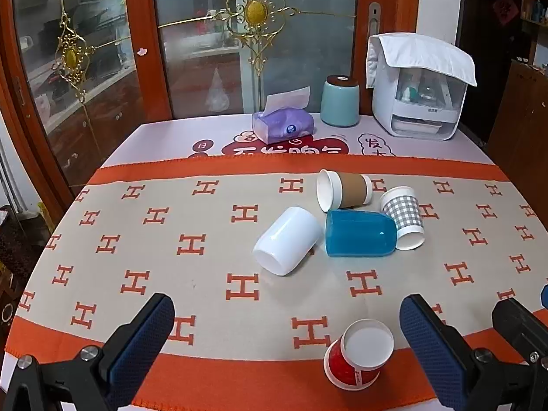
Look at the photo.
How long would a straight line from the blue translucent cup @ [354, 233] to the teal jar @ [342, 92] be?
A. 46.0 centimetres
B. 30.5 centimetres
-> A
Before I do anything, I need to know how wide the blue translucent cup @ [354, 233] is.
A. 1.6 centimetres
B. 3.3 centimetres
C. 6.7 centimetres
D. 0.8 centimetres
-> C
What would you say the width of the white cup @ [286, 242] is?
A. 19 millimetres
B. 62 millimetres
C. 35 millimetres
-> B
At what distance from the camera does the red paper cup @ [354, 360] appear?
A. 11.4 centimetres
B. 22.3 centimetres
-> B
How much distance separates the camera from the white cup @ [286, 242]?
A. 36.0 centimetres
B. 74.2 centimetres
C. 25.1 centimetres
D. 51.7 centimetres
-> A
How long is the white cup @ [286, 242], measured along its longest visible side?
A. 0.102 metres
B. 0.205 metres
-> A
